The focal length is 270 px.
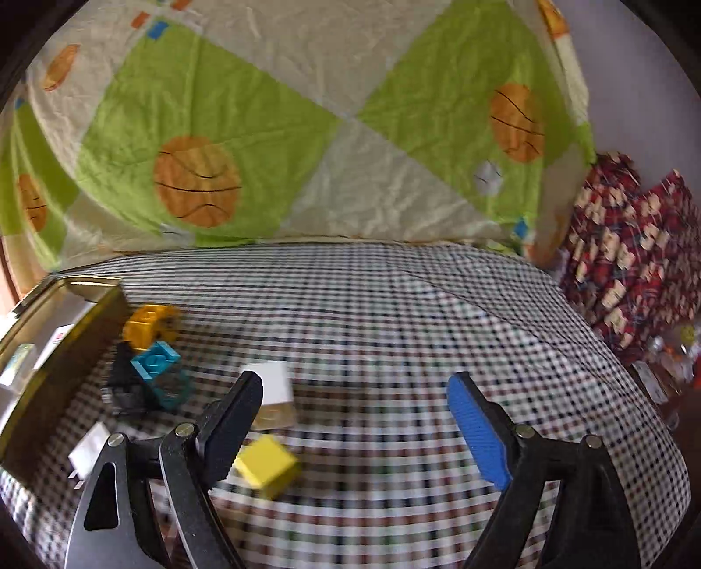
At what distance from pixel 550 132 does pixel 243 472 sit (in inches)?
26.21

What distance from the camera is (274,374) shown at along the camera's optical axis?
177mm

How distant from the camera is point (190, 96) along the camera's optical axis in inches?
10.20

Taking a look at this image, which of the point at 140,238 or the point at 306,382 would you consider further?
the point at 140,238

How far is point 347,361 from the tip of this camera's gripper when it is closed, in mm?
105

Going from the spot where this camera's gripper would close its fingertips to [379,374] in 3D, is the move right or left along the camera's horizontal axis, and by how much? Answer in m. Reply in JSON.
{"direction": "right", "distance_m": 0.021}

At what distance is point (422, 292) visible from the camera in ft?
1.10

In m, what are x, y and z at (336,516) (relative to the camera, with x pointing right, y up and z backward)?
(-0.010, -0.126, -0.121)

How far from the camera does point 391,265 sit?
0.39 metres

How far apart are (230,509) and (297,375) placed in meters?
0.12

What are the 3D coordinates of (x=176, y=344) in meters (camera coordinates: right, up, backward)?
(-0.183, -0.045, -0.232)

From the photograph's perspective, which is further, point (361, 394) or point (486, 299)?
point (486, 299)

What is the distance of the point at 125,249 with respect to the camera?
39.9 cm

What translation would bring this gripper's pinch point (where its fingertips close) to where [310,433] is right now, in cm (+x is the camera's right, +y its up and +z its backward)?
(-3.1, -5.6, -4.2)

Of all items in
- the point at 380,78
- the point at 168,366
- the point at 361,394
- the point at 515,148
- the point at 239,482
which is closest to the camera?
the point at 239,482

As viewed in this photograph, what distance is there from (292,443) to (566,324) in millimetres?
366

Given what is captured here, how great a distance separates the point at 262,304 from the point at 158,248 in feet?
1.03

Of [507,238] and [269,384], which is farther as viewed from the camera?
[507,238]

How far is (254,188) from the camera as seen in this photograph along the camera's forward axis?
1.199ft

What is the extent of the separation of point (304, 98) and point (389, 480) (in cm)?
44.4

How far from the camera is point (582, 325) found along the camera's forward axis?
0.28 m

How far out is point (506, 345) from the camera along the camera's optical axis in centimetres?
25.2

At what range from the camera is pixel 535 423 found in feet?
0.56

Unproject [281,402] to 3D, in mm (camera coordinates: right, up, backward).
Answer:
(-45, -64, -158)

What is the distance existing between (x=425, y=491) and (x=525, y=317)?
0.26 metres

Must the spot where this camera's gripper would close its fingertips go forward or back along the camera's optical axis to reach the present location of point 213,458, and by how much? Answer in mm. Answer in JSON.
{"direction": "back", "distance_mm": 66}

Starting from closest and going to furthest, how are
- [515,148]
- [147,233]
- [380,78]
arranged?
[380,78] → [515,148] → [147,233]
